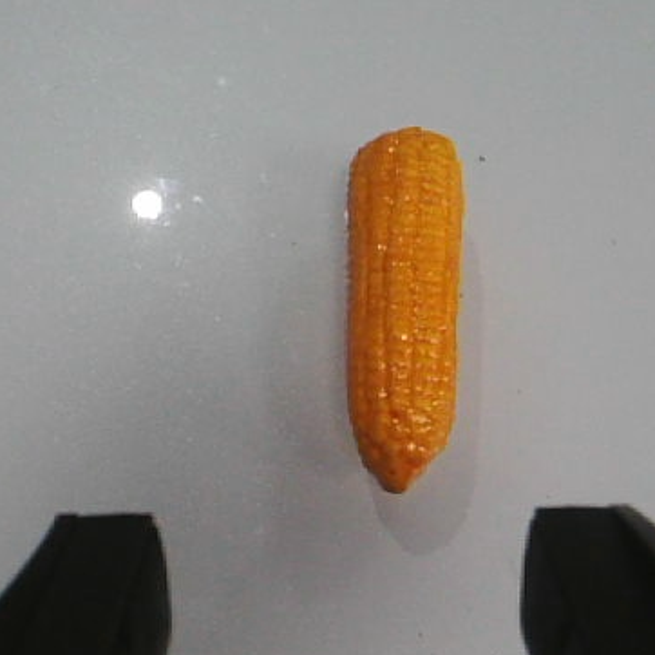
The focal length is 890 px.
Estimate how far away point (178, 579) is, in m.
0.308
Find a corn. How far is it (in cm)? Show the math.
Location: (404, 333)
Endpoints: (403, 493), (408, 127)
Apparent size = sqrt((408 - 403)^2 + (493 - 127)^2) = 366 px
Physical size: about 13.2 cm
Depth = focal length * physical size / apparent size = 890 * 13.2 / 366 = 32.1 cm
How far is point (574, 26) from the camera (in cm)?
40.0
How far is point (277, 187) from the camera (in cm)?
36.9
